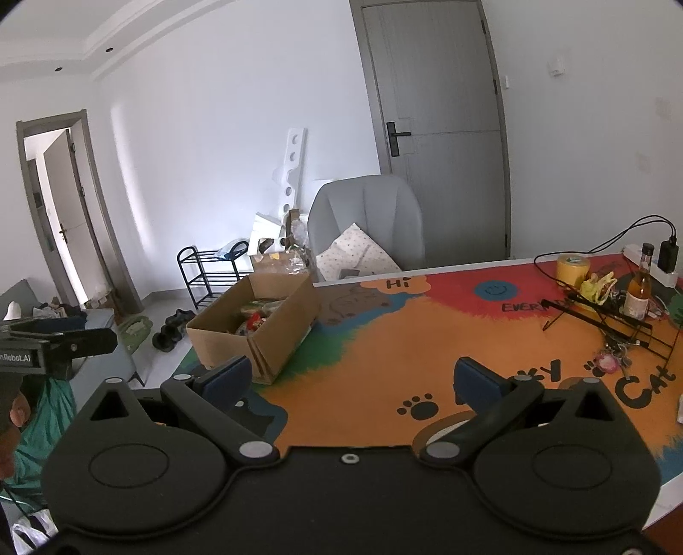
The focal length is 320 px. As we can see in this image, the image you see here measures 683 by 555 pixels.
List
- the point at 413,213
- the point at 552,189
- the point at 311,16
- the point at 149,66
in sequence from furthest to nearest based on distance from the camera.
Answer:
the point at 149,66 → the point at 311,16 → the point at 552,189 → the point at 413,213

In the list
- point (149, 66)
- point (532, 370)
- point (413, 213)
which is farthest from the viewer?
point (149, 66)

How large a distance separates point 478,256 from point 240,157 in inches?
72.82

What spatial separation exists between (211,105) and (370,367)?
7.416ft

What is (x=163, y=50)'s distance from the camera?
170.5 centimetres

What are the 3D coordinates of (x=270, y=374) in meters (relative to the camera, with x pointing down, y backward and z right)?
(0.143, -0.470, -0.124)

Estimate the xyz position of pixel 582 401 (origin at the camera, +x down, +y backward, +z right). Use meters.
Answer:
(0.033, -0.065, 0.063)

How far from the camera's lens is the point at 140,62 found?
174.3 centimetres

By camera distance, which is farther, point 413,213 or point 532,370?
point 413,213

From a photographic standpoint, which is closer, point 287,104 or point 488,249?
point 287,104

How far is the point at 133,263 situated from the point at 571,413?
322.2 centimetres

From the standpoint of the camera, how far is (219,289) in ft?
8.379

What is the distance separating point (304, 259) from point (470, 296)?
1.525m

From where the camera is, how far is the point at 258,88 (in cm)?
183.6

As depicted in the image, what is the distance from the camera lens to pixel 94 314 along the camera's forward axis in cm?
141.4

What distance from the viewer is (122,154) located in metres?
2.131

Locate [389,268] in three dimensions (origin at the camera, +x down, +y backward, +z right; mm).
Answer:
(-52, -1256, 153)

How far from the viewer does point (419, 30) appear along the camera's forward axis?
5.076 ft

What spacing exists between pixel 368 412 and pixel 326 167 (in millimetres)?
1890

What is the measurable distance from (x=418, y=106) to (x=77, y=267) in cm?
349.4

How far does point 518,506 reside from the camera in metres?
0.037

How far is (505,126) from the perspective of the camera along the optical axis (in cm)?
173.5

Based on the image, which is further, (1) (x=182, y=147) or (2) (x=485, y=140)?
(1) (x=182, y=147)
